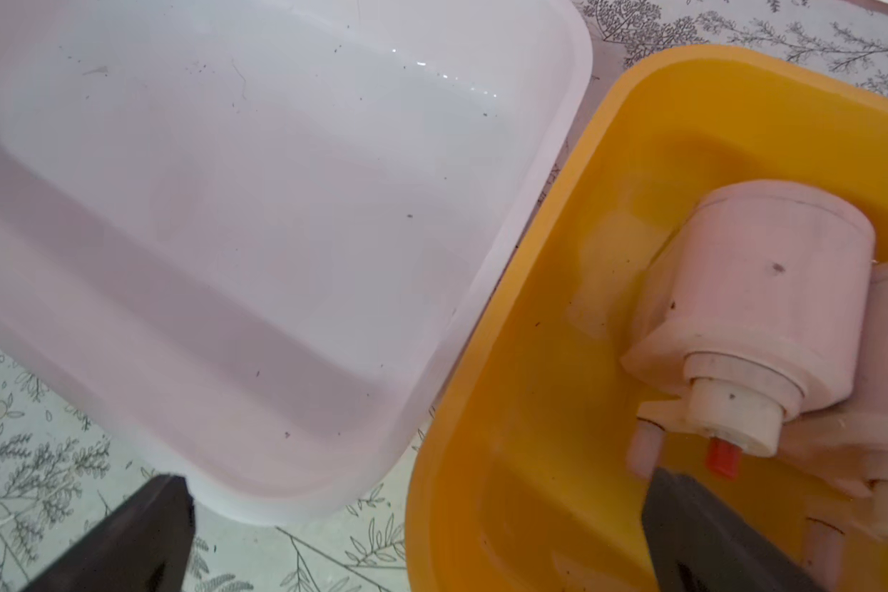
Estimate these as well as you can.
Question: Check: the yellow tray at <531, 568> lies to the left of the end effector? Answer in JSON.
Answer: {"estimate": false}

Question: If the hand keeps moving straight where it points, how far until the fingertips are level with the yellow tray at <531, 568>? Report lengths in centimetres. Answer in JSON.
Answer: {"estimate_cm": 5.8}

